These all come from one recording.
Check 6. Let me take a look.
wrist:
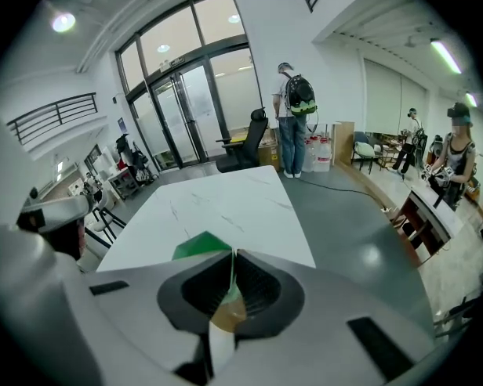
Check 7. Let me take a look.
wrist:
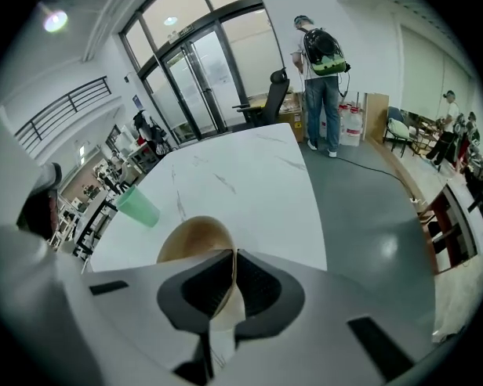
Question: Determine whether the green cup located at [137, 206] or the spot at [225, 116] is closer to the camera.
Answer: The green cup located at [137, 206].

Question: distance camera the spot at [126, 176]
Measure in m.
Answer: 1.3 m.

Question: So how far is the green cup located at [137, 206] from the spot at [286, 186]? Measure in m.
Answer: 0.3 m.

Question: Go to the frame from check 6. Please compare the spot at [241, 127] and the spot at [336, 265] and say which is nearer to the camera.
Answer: The spot at [336, 265].

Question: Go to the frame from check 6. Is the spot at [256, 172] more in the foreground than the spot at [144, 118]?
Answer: Yes.

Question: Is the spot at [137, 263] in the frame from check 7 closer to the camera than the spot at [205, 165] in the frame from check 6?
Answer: Yes.

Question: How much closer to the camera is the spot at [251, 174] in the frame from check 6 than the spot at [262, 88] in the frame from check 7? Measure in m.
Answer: 1.4 m.

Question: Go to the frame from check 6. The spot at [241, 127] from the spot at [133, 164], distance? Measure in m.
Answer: 3.1 m.

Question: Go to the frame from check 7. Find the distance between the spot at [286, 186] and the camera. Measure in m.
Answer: 0.2 m.

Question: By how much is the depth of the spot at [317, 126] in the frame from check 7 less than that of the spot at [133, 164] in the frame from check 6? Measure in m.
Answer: 1.3 m.

